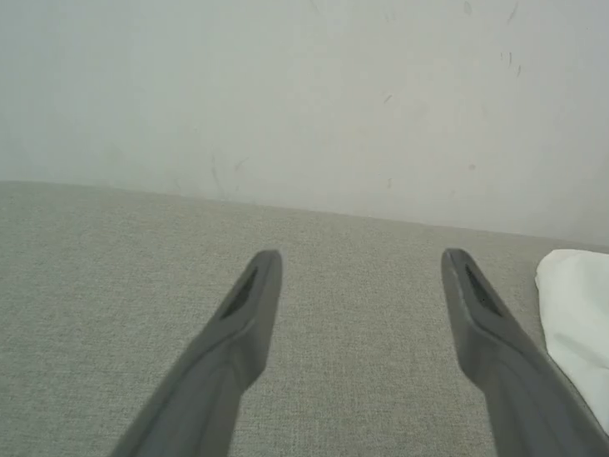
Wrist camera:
- What's the range from the camera to point (59, 180)?
- 66.3 cm.
- I need to know which of point (411, 193) and point (271, 400) is farther from the camera.
- Point (411, 193).
- So which is further, point (332, 124) or point (424, 382)?
- Point (332, 124).
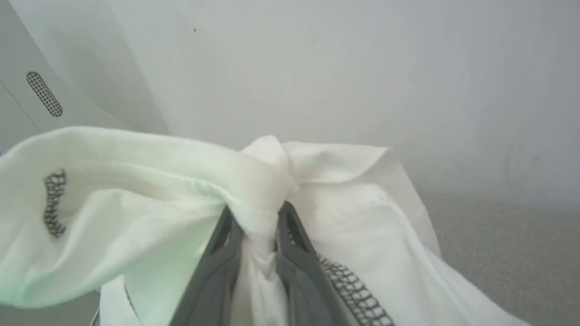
- What's the range from the camera to point (518, 90)?
- 39.0 cm.
- I need to know which of point (504, 286) and point (377, 20) is farther from the camera.
- Point (377, 20).
- So which is further, point (520, 291) or point (96, 0)?
- Point (96, 0).
